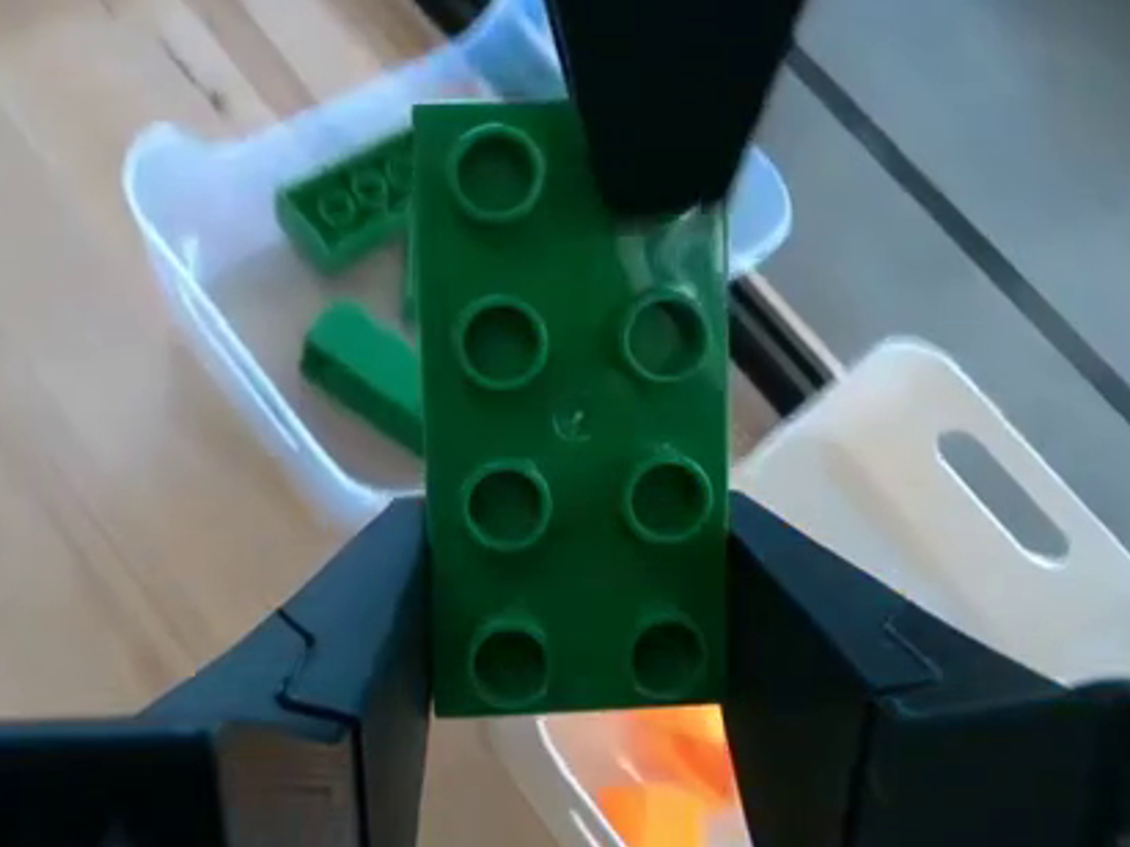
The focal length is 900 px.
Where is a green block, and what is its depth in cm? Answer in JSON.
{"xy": [573, 298], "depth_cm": 8.7}
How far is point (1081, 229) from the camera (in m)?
1.758
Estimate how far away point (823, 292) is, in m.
1.521
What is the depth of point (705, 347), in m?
0.086
